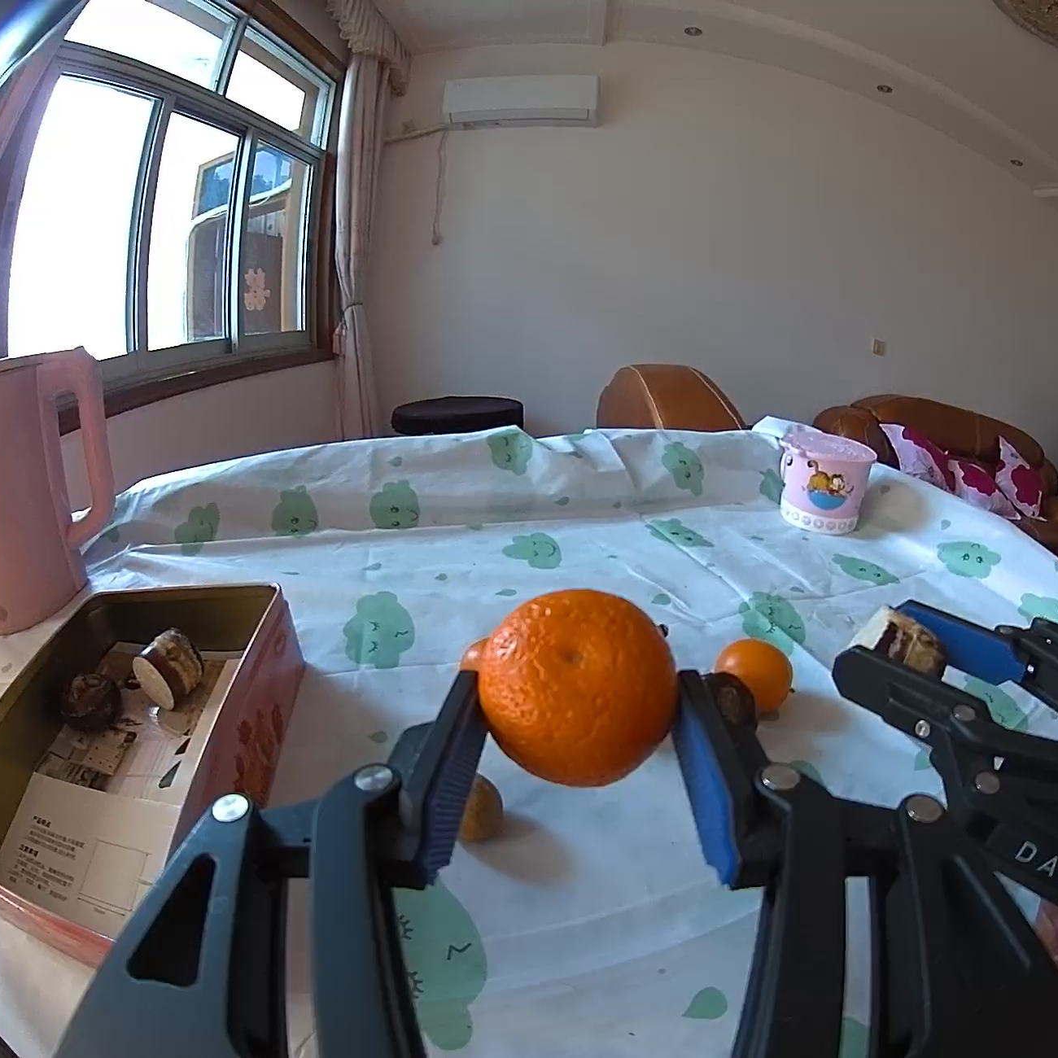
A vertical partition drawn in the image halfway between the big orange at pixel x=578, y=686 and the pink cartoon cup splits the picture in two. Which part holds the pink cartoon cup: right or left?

right

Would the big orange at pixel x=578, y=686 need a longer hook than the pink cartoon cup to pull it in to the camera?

no

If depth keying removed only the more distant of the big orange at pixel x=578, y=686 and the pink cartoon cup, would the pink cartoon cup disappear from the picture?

yes

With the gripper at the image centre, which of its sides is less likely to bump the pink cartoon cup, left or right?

left

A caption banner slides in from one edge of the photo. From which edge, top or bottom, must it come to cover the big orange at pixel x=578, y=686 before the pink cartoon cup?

bottom

